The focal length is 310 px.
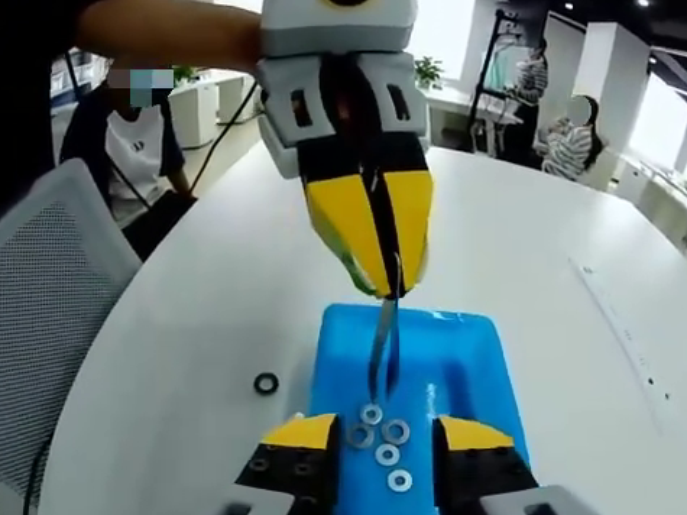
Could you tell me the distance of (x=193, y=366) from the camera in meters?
0.22

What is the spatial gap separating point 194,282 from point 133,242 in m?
0.61

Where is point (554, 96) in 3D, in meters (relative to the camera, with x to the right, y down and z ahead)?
(2.685, -2.263, 2.948)

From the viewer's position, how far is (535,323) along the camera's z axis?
0.27 metres

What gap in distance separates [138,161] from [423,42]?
3.83 m

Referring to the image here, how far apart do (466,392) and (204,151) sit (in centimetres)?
334.6

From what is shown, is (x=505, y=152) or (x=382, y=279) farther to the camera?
(x=505, y=152)

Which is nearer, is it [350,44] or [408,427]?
[350,44]

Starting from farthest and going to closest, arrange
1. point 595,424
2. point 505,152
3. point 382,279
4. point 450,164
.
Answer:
point 505,152 > point 450,164 > point 595,424 > point 382,279

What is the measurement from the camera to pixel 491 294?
0.986 ft

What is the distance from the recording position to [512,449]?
6.9 cm

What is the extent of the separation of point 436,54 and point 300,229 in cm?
403.9

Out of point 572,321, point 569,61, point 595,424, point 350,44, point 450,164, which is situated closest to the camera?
point 350,44

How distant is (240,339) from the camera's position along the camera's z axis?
9.54 inches

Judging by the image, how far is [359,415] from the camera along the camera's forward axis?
191 millimetres

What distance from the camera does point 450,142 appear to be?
8.464 ft

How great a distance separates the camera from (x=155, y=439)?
0.16m

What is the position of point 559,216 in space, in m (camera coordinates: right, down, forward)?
(0.417, -0.091, 0.489)

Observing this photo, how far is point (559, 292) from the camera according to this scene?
1.010 ft

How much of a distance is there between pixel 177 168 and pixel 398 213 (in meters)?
1.00

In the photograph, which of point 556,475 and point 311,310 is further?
point 311,310

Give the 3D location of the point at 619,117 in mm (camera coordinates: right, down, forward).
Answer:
(3432, -1961, 2422)

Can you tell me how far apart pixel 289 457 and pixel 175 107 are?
3530 millimetres
